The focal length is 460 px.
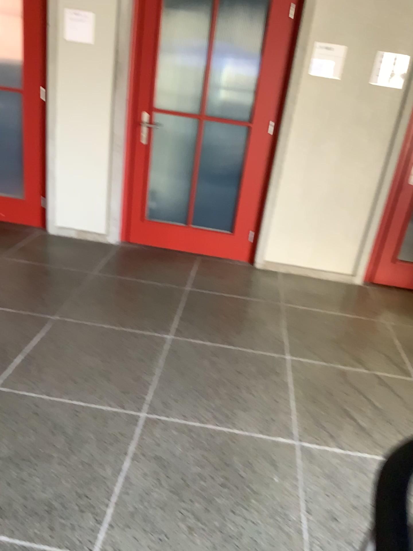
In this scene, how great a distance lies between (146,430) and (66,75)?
2742 mm

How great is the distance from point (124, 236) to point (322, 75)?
197 centimetres

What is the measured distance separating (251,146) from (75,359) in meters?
2.10

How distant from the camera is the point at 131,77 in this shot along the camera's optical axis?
3.43 metres

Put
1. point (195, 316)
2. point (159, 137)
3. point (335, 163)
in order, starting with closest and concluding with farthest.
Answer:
point (195, 316) < point (335, 163) < point (159, 137)

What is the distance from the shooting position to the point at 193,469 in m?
1.82

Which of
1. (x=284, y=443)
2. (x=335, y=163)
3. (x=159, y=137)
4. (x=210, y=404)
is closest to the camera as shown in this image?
(x=284, y=443)

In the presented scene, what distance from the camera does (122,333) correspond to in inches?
105

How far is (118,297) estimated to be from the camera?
306 cm

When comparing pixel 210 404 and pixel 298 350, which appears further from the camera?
pixel 298 350

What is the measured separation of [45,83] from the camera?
140 inches

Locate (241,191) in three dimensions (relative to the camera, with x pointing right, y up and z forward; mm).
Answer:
(268, 657, 3689)

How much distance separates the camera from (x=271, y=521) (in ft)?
5.42

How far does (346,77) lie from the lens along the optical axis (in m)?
3.25

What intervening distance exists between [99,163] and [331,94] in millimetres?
1848

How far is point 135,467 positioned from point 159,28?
11.4ft

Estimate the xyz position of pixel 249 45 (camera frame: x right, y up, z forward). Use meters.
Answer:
(0.30, 1.63, 3.30)

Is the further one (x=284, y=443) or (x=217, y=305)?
(x=217, y=305)

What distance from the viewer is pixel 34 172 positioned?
3.84 metres

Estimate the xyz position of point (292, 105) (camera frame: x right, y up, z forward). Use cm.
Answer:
(62, 122, 336)

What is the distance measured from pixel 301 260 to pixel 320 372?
4.66 feet

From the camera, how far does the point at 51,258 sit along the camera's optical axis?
11.5ft

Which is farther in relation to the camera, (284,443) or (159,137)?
(159,137)
